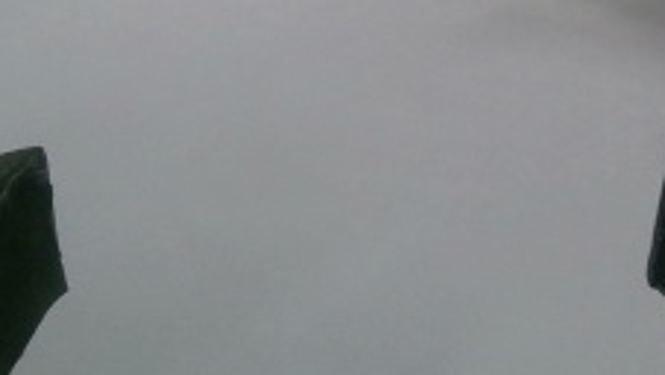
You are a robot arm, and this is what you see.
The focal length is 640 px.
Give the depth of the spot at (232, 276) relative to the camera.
roughly 20.0 cm
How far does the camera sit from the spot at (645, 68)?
roughly 33.8 cm
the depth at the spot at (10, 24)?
roughly 31.0 cm
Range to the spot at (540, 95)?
roughly 30.6 cm
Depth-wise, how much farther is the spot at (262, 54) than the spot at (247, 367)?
roughly 13.4 cm
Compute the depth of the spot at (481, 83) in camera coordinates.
roughly 30.8 cm
